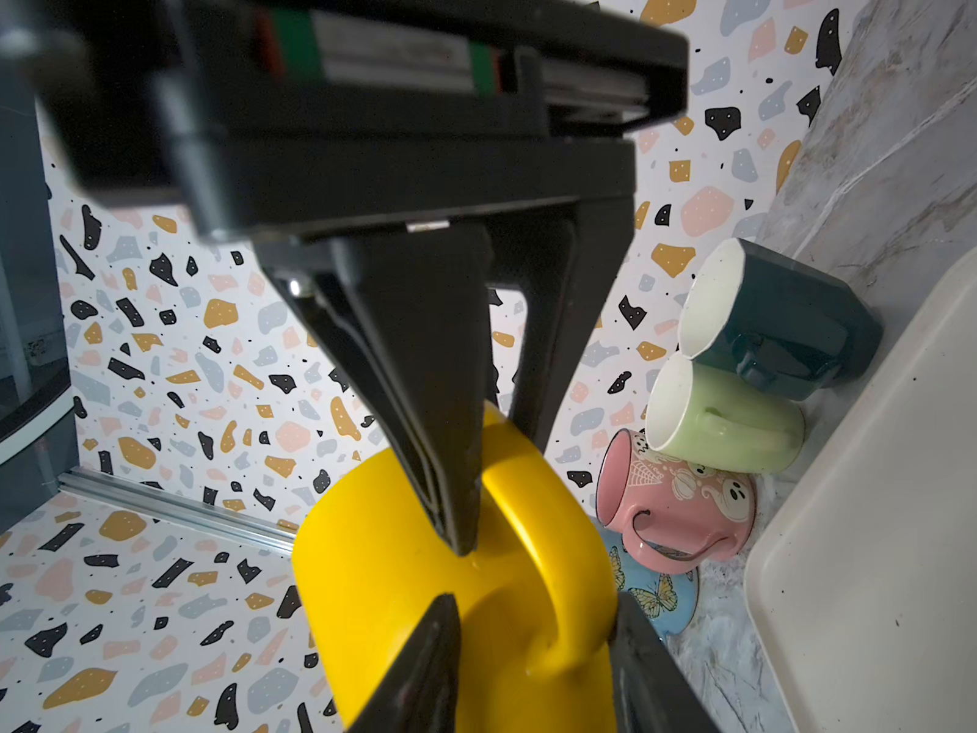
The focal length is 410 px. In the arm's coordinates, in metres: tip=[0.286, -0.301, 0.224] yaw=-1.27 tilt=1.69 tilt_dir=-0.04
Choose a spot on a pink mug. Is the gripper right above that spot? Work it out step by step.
Pink mug: at (670, 499)
Where the gripper would land: (531, 623)
Gap right in the image ≈ -0.021 m (measured parallel to the ground, though from here the point appears right of the landing spot)
Gap up in the image ≈ 0.240 m
Image right, in the arm's axes = (cos(yaw), sin(yaw)) = (cos(-1.27), sin(-1.27)) = (0.296, -0.955)
Image up, in the arm's axes = (-sin(yaw), cos(yaw)) = (0.955, 0.296)
Move = gap right × image right + gap up × image up = -0.021 × (0.296, -0.955) + 0.240 × (0.955, 0.296) = (0.223, 0.091) m
Target = tip + move = (0.286, -0.301) + (0.223, 0.091) = (0.509, -0.210) m
Distance to move = √(0.223² + 0.091²) = 0.241 m
Lined up (within 0.02 m)? 0.241 ≥ 0.02, so no
